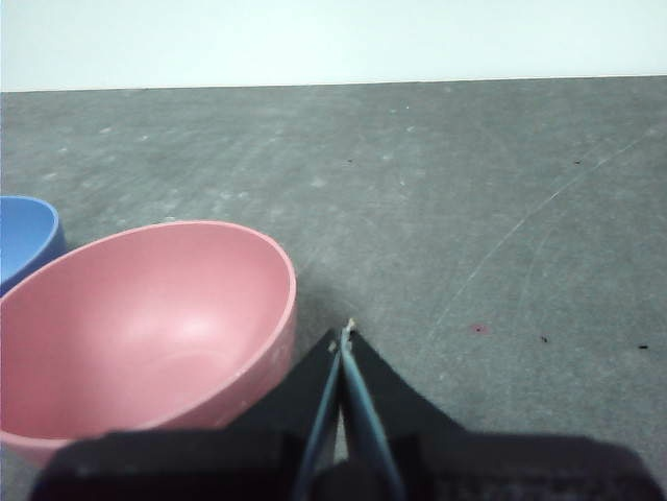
Q: What's the 3D distance the spot at pixel (5, 412) to the spot at pixel (83, 179)? Give it in centimetres. Reply in plain English.
A: The straight-line distance between the spot at pixel (5, 412) and the spot at pixel (83, 179) is 39.9 centimetres.
Q: What's the 3D distance the spot at pixel (165, 180) to the spot at pixel (456, 257)? Give it in centimetres. Reply in plain English.
A: The straight-line distance between the spot at pixel (165, 180) and the spot at pixel (456, 257) is 32.9 centimetres.
Q: What's the 3D distance the spot at pixel (203, 384) to the spot at pixel (262, 186)? Give it in centimetres. Reply in plain English.
A: The straight-line distance between the spot at pixel (203, 384) and the spot at pixel (262, 186) is 26.1 centimetres.
Q: how far away is the spot at pixel (456, 257) from the camera in this shot
Give it in centimetres. Reply in plain English.
A: Seen from the camera, the spot at pixel (456, 257) lies at a depth of 35.3 centimetres.
Q: Estimate depth: the spot at pixel (165, 180). Give it in centimetres. Reply in plain English.
A: The spot at pixel (165, 180) is at a depth of 51.0 centimetres.
